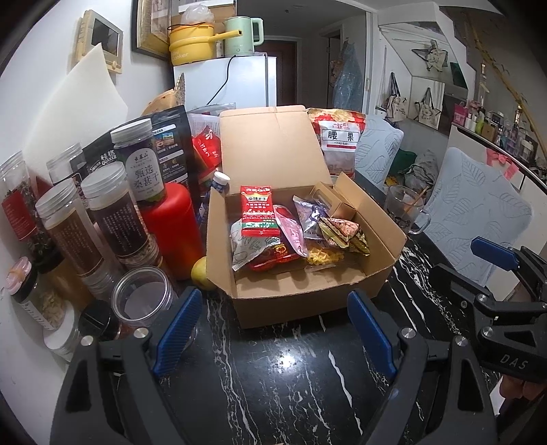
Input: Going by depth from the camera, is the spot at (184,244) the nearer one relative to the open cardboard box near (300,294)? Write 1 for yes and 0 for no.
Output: 0
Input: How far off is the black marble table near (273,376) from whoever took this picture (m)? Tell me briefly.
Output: Approximately 0.230 m.
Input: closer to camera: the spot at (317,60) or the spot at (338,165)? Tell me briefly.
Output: the spot at (338,165)
